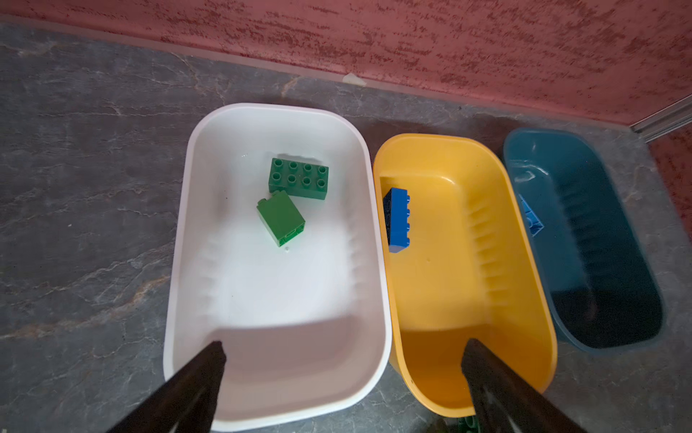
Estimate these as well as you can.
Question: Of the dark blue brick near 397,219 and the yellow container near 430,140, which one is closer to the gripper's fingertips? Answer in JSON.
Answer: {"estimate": "dark blue brick"}

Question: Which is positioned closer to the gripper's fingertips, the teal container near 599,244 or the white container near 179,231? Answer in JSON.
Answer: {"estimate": "white container"}

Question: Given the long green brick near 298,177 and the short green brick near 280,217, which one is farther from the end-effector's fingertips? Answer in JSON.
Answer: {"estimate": "long green brick"}

